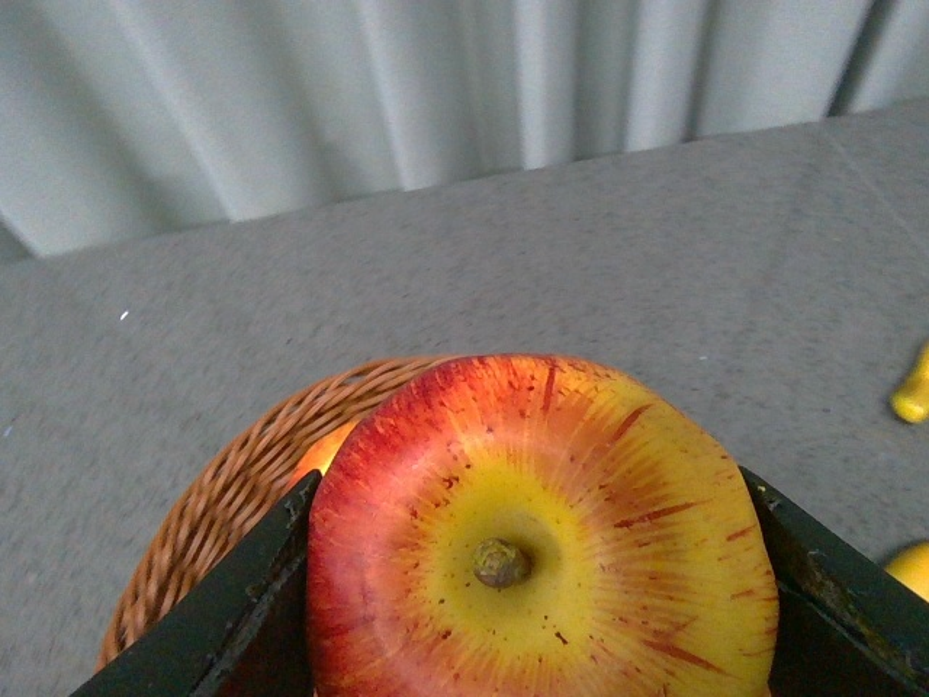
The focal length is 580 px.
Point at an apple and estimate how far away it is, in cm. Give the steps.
Location: (537, 539)
Endpoints: (314, 526), (758, 526)
Apparent size = 758 − 314 = 444 px
Physical size ≈ 5.8 cm
Depth = focal length × physical size / apparent size = 580 × 5.8 / 444 = 7.6 cm
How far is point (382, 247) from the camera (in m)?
0.43
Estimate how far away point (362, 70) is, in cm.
40.5
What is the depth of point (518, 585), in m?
0.07
